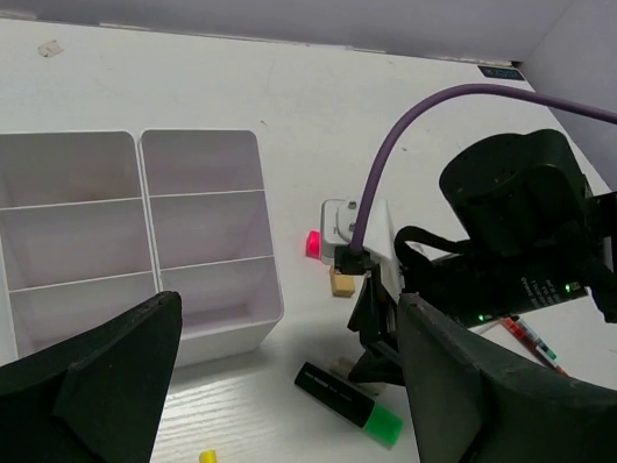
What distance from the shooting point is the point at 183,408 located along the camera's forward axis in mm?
369

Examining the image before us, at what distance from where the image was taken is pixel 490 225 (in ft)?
0.89

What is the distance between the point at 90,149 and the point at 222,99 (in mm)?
280

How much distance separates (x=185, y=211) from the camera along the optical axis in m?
0.36

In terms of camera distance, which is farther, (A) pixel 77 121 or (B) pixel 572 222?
(A) pixel 77 121

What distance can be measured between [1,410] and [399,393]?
16.60 inches

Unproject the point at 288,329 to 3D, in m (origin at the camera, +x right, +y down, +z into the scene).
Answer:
(-0.020, 0.095, 0.440)

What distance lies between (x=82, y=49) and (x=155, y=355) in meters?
0.56

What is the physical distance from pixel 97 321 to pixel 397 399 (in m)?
0.28

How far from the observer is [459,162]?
0.28 metres

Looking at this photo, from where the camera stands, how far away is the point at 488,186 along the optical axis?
257mm

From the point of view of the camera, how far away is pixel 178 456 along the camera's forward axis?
34.8cm

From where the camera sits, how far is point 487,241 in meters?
0.28

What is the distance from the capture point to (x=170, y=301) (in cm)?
13.8

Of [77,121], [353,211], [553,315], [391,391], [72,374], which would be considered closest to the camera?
[72,374]

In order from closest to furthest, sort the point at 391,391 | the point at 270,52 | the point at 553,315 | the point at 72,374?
the point at 72,374, the point at 391,391, the point at 553,315, the point at 270,52

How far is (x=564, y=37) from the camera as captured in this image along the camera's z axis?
2.927 ft

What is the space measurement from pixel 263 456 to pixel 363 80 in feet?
1.85

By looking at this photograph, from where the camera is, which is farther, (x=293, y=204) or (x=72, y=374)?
(x=293, y=204)

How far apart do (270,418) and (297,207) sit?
9.38 inches

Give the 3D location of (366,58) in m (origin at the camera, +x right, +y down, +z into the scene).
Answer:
(0.094, -0.283, 0.760)

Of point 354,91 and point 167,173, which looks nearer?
point 167,173

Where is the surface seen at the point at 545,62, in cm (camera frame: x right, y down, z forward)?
(47.5, -33.9, 92.8)
